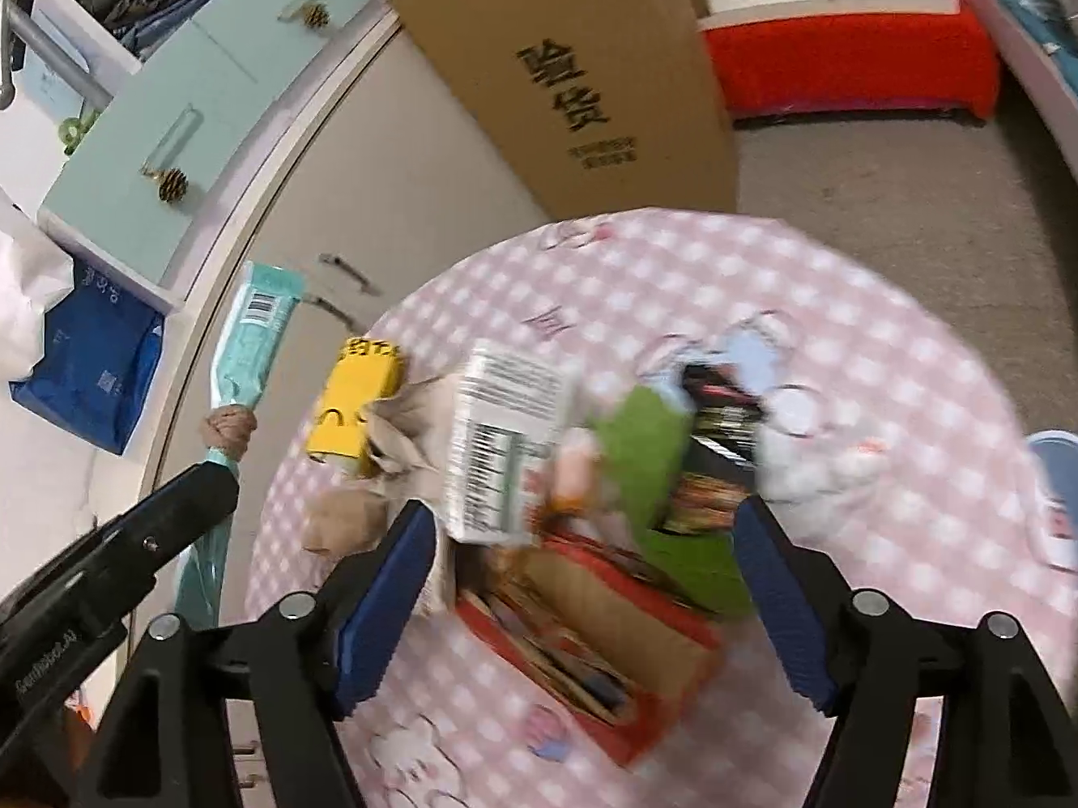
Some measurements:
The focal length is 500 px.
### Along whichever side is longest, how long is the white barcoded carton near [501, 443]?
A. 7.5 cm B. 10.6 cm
A. 7.5 cm

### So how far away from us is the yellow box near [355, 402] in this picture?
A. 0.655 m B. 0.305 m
B. 0.305 m

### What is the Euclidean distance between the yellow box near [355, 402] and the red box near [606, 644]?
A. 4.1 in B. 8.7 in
B. 8.7 in

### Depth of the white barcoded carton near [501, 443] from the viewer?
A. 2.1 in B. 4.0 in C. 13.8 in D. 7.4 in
D. 7.4 in

